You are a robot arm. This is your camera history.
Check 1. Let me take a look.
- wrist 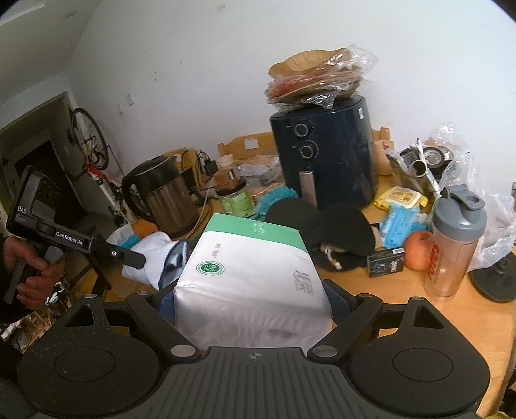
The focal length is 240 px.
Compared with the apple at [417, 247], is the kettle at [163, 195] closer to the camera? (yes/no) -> no
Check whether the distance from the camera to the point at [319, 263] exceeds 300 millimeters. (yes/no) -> yes
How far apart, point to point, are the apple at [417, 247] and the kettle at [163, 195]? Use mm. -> 673 millimeters
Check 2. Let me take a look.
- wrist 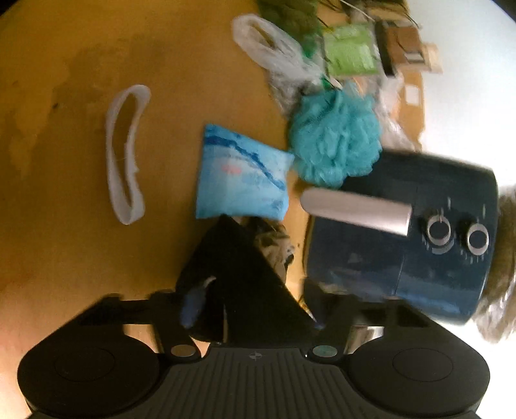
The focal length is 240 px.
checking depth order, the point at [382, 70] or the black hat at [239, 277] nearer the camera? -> the black hat at [239, 277]
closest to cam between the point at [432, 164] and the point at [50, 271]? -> the point at [50, 271]
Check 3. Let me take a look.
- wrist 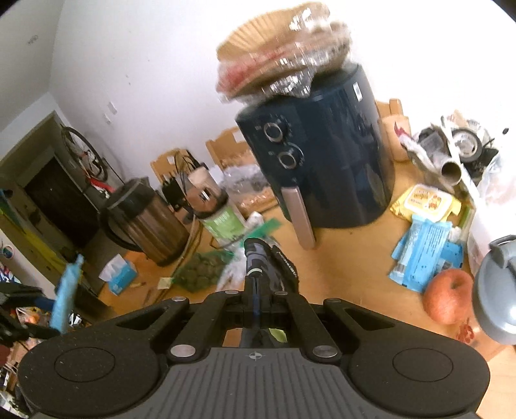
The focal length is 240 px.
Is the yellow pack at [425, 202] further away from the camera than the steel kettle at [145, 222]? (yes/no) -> no
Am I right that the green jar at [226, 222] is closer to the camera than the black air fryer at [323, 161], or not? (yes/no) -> no
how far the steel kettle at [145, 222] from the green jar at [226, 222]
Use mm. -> 232 millimeters
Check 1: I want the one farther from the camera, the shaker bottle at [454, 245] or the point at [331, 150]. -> the point at [331, 150]
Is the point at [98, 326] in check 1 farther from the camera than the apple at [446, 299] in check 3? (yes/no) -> no
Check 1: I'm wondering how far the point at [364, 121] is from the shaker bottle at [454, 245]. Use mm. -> 367 millimeters
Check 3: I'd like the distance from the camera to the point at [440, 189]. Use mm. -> 338 millimeters
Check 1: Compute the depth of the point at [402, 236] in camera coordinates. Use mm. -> 428 millimeters
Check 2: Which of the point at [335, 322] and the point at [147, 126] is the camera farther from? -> the point at [147, 126]
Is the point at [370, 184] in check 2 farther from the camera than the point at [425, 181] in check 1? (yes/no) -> no
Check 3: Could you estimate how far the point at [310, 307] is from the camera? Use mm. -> 93 millimeters
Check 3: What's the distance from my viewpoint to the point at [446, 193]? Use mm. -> 320 millimeters
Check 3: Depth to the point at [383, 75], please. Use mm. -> 465 millimeters
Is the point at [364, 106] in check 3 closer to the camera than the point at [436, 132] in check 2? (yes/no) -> yes
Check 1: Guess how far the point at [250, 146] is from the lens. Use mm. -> 1052 millimeters
